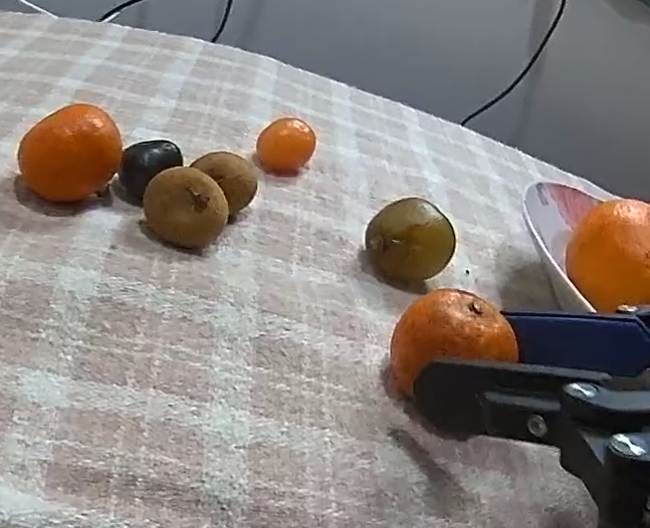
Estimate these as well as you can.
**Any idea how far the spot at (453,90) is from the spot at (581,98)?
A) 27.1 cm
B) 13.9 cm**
B) 13.9 cm

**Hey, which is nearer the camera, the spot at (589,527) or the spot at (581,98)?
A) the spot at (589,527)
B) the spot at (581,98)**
A) the spot at (589,527)

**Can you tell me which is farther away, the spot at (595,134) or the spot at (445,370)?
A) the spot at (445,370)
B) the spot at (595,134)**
B) the spot at (595,134)

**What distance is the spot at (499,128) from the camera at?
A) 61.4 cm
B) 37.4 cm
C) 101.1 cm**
A) 61.4 cm

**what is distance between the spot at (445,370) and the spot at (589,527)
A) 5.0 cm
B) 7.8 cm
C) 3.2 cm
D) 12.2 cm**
B) 7.8 cm

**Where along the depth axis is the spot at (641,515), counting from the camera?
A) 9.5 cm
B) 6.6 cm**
A) 9.5 cm

